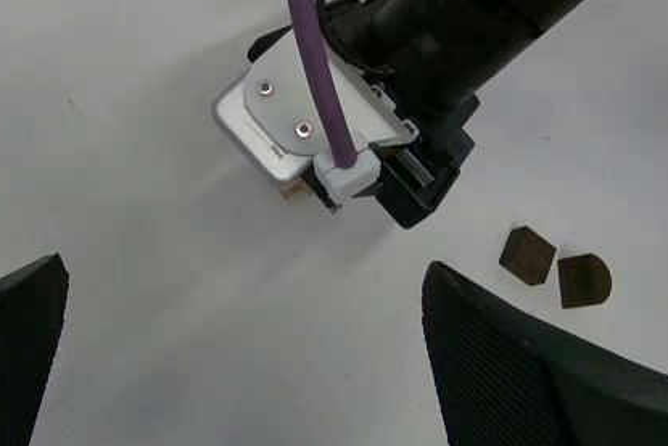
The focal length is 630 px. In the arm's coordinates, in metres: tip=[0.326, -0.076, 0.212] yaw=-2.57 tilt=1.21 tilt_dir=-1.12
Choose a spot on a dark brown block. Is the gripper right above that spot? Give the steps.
Dark brown block: pixel (527, 256)
Where the gripper would land: (129, 340)
Error right in the picture ≈ 0.259 m
Error up in the picture ≈ 0.066 m
Picture right, in the arm's axes = (cos(yaw), sin(yaw)) = (cos(-2.57), sin(-2.57)) = (-0.841, -0.541)
Picture up, in the arm's axes = (-sin(yaw), cos(yaw)) = (0.541, -0.841)
Move = error right * picture right + error up * picture up = 0.259 * (-0.841, -0.541) + 0.066 * (0.541, -0.841) = (-0.182, -0.196) m
Goal = tip + move = (0.326, -0.076) + (-0.182, -0.196) = (0.144, -0.272) m
Distance to move = sqrt((-0.182)^2 + (-0.196)^2) = 0.267 m
Lined up (within 0.02 m)? 0.267 >= 0.02, so no
